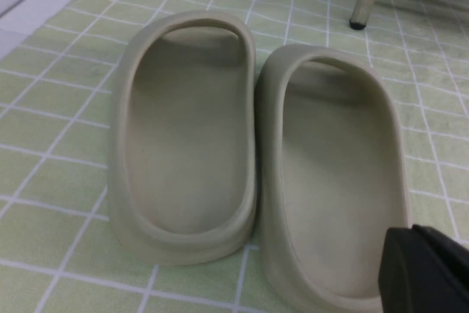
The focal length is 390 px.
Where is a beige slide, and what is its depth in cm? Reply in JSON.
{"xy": [181, 184], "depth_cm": 24.2}
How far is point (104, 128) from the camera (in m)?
0.29
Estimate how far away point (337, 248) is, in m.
0.23
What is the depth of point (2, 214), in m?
0.23
